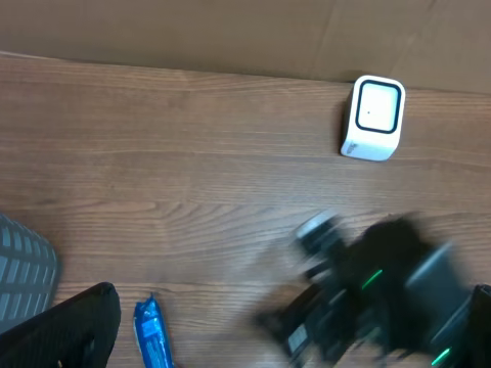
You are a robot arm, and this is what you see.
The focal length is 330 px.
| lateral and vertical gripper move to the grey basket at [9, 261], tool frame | 284 mm to the left / 143 mm down |
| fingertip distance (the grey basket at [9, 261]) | 372 mm |
